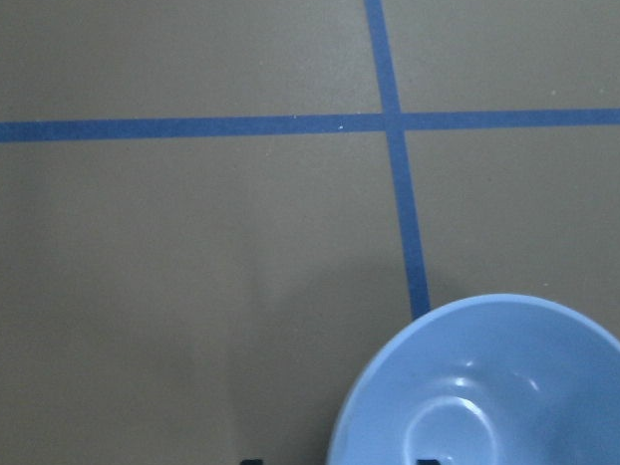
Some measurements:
[INFO] larger camera distance pixel <143, 315> or pixel <220, 18>: Pixel <220, 18>
[INFO] pixel <561, 211> depth: 24.6 cm
[INFO] estimated depth of pixel <362, 295>: 21.8 cm
[INFO] pixel <29, 18> depth value: 22.3 cm
